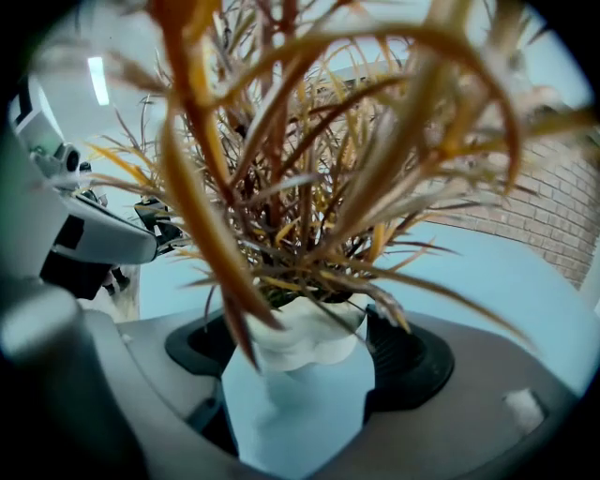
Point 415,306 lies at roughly 152 mm from the camera.
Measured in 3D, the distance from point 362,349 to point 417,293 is 127 mm.
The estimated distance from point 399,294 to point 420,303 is 33 mm.
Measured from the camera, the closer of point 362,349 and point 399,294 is point 362,349.
